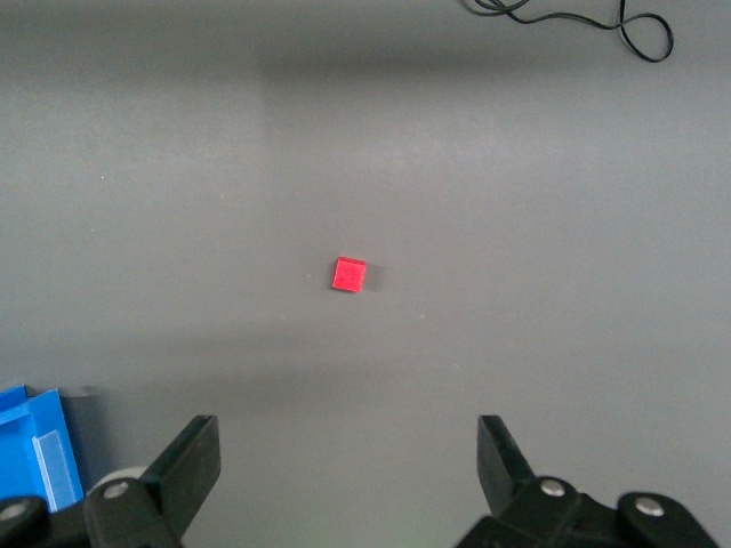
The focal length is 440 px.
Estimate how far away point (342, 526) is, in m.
0.654
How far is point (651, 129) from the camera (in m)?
0.578
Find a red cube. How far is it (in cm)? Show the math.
Pixel: (348, 268)
Endpoints: (346, 291), (352, 258)
Apparent span = √((352 − 346)² + (291 − 258)²) = 34 px
True span ≈ 4.4 cm
Depth = focal length × true span ÷ apparent span = 440 × 4.4 ÷ 34 = 56.9 cm
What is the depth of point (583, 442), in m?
0.645
